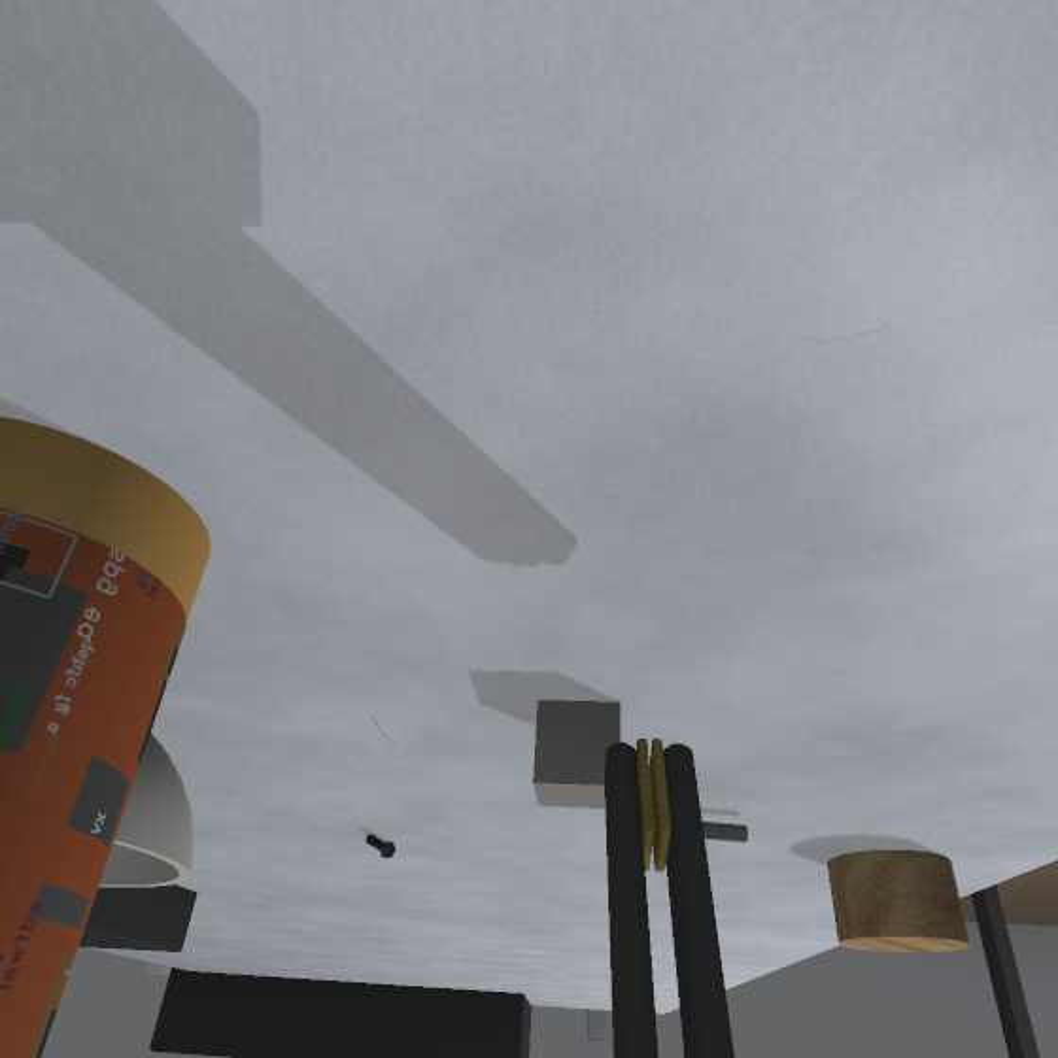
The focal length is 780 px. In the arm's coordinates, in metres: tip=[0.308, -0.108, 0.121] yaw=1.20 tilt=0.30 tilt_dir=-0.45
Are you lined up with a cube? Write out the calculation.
Cube: at (573, 750)
Going straight down, the gripper lands at: (643, 620)
Gap right in the picture ~ -0.013 m
Gap up in the picture ~ -0.044 m
Picture right, in the arm's axes = (cos(yaw), sin(yaw)) = (cos(1.20), sin(1.20)) = (0.362, 0.932)
Picture up, in the arm's axes = (-sin(yaw), cos(yaw)) = (-0.932, 0.362)
Move = gap right * picture right + gap up * picture up = -0.013 * (0.362, 0.932) + (-0.044) * (-0.932, 0.362) = (0.036, -0.028) m
Goal = tip + move = (0.308, -0.108) + (0.036, -0.028) = (0.344, -0.136) m
Length of the move = sqrt(0.036**2 + (-0.028)**2) = 0.046 m
Lined up (within 0.02 m)? 0.046 >= 0.02, so no
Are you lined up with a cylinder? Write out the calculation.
Cylinder: at (896, 902)
Going straight down, the gripper lands at: (643, 620)
Gap right in the picture ~ 0.108 m
Gap up in the picture ~ -0.184 m
Picture right, in the arm's axes = (cos(yaw), sin(yaw)) = (cos(1.20), sin(1.20)) = (0.362, 0.932)
Picture up, in the arm's axes = (-sin(yaw), cos(yaw)) = (-0.932, 0.362)
Move = gap right * picture right + gap up * picture up = 0.108 * (0.362, 0.932) + (-0.184) * (-0.932, 0.362) = (0.211, 0.034) m
Goal = tip + move = (0.308, -0.108) + (0.211, 0.034) = (0.519, -0.074) m
Length of the move = sqrt(0.211**2 + 0.034**2) = 0.214 m
Lined up (within 0.02 m)? 0.214 >= 0.02, so no
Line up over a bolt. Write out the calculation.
Bolt: at (382, 845)
Going straight down, the gripper lands at: (643, 620)
Gap right in the picture ~ -0.095 m
Gap up in the picture ~ -0.209 m
Picture right, in the arm's axes = (cos(yaw), sin(yaw)) = (cos(1.20), sin(1.20)) = (0.362, 0.932)
Picture up, in the arm's axes = (-sin(yaw), cos(yaw)) = (-0.932, 0.362)
Move = gap right * picture right + gap up * picture up = -0.095 * (0.362, 0.932) + (-0.209) * (-0.932, 0.362) = (0.160, -0.164) m
Goal = tip + move = (0.308, -0.108) + (0.160, -0.164) = (0.468, -0.272) m
Length of the move = sqrt(0.160**2 + (-0.164)**2) = 0.229 m
Already lined up (within 0.02 m)? 0.229 >= 0.02, so no
